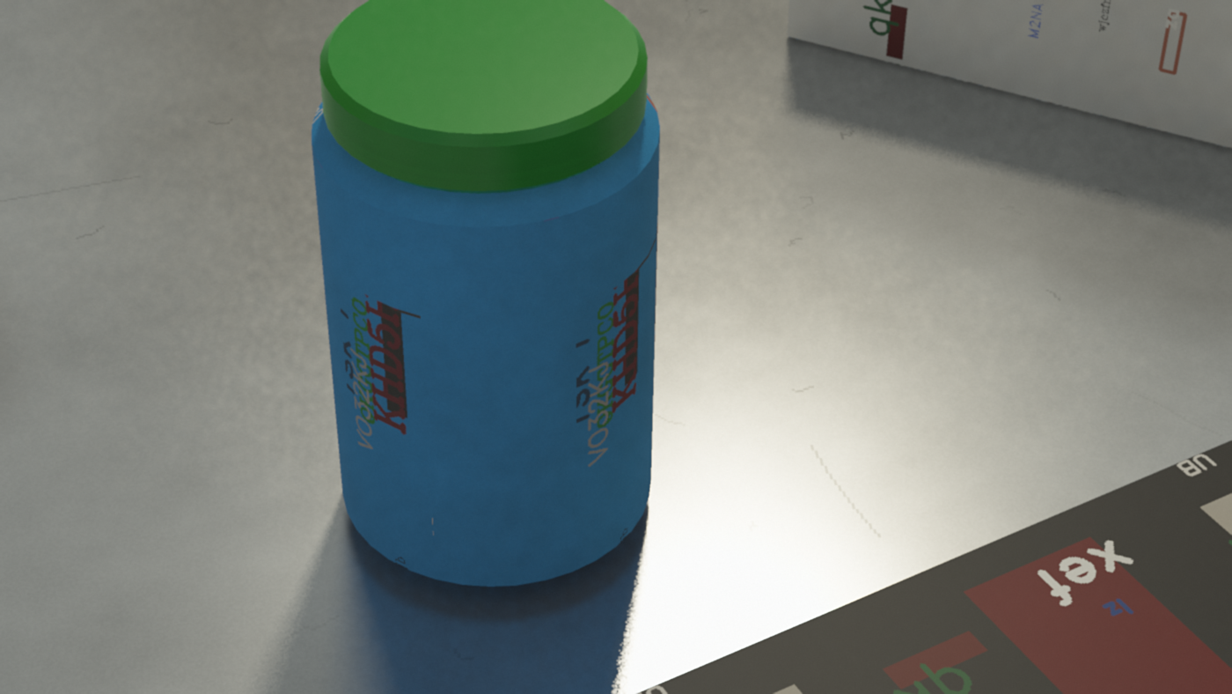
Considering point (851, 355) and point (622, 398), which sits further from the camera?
point (851, 355)

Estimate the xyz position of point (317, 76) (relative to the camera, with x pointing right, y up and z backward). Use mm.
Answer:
(-96, 87, -738)

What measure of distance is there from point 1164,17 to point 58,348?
341mm

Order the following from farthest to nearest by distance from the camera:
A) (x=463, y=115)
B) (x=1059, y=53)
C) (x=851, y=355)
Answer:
(x=1059, y=53), (x=851, y=355), (x=463, y=115)

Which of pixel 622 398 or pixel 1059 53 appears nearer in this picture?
pixel 622 398

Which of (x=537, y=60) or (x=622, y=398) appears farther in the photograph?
(x=622, y=398)

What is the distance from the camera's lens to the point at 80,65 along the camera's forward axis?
0.742 meters

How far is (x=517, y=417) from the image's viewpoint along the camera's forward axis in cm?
51.5

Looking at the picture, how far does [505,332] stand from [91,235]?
0.703ft

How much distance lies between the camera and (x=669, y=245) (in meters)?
0.667

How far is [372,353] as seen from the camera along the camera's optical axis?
0.515 meters

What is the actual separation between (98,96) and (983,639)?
1.175ft

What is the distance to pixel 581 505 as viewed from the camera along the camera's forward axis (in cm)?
54.0

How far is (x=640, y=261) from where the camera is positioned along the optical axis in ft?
1.686

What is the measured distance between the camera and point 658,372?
0.621m

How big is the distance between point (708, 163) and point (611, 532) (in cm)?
18.1

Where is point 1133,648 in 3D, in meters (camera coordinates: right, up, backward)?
(0.116, -0.067, -0.511)

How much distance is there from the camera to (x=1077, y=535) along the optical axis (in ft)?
1.773

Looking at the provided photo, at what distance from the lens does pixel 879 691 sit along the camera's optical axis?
501mm

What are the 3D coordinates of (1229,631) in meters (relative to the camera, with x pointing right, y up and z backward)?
(0.139, -0.064, -0.516)

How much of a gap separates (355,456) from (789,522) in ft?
0.365

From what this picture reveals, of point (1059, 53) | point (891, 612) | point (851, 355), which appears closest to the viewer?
point (891, 612)
